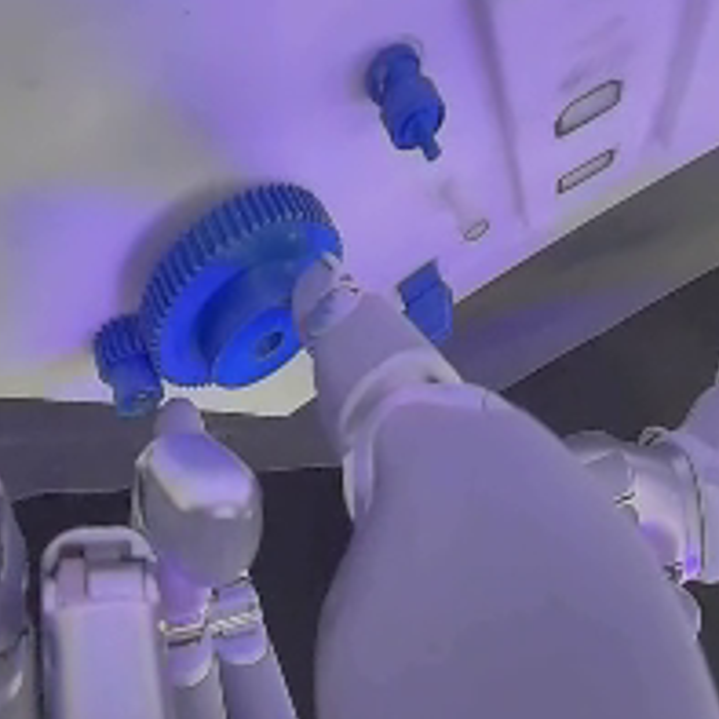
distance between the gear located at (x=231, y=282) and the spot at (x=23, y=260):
5.2 centimetres
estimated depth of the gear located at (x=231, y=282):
12.5 centimetres
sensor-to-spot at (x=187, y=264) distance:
11.9 centimetres
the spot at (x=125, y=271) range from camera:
12.2 centimetres
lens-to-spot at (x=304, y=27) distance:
9.0 centimetres
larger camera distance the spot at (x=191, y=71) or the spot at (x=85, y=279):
The spot at (x=85, y=279)
